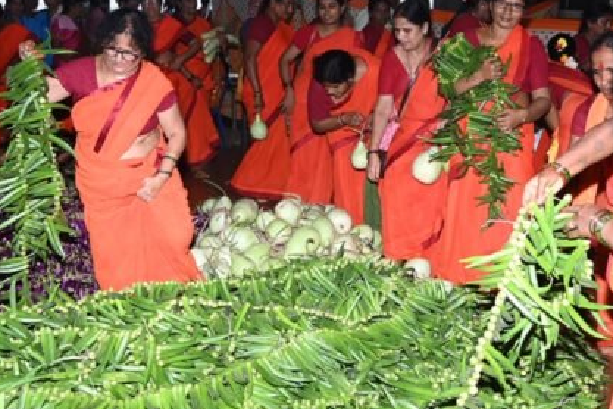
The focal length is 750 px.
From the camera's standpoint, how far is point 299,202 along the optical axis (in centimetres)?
415

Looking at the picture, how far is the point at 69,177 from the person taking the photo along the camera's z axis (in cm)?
399

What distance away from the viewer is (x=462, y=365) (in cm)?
163

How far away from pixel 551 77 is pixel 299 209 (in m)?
1.89

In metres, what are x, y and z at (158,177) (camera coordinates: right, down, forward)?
(-0.64, -0.12, 3.32)

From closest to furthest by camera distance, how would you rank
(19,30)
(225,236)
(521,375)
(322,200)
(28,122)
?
(521,375)
(28,122)
(225,236)
(322,200)
(19,30)

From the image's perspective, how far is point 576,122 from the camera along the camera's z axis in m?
3.49

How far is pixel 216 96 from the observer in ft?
29.6

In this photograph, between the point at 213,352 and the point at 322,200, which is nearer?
the point at 213,352

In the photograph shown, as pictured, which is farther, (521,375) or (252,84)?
(252,84)

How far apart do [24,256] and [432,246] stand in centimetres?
249

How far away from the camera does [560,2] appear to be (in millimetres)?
13403

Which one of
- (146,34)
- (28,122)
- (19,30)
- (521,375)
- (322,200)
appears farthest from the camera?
(19,30)

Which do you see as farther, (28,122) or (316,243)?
(316,243)

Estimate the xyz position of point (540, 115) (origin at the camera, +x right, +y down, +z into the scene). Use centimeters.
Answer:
(125, -47, 392)

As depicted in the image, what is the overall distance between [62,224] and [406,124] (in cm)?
212

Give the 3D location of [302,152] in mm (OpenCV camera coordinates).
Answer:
(-31, -404, 5828)

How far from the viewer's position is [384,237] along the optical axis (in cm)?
445

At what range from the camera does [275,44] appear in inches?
260

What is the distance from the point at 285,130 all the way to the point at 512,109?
2.94 meters

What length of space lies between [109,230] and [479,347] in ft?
7.08

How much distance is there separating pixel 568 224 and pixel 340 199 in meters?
3.35

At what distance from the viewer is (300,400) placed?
5.18 feet
